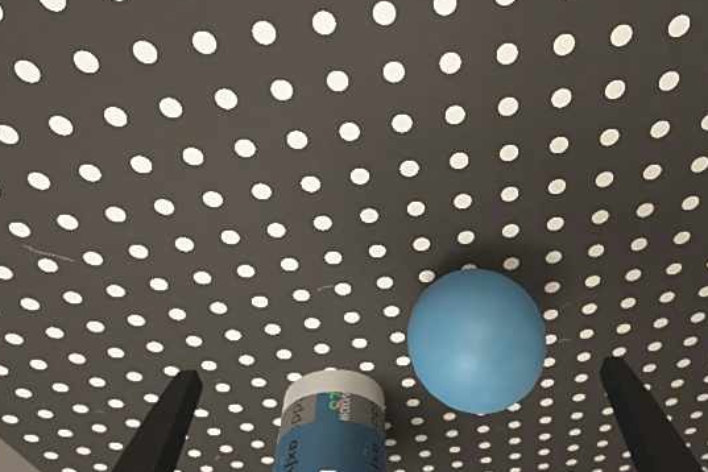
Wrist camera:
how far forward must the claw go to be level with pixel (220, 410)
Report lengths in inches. 3.7 in
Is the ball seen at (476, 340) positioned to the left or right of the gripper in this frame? Right
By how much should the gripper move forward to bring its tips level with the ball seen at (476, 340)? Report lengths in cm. 4.7 cm
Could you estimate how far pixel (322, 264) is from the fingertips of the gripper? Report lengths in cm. 12.0 cm
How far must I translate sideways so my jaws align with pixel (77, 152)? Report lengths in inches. 5.3 in left
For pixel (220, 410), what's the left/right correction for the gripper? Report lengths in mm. 117 mm left
